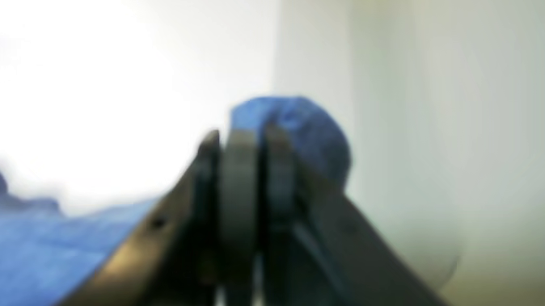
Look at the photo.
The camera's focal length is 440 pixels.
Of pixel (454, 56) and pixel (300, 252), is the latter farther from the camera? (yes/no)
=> No.
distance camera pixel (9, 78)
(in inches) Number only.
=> 21.6
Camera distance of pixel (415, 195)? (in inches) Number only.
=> 20.2
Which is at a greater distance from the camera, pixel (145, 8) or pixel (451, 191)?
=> pixel (145, 8)
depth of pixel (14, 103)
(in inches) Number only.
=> 20.7
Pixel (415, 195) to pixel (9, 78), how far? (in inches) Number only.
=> 20.3
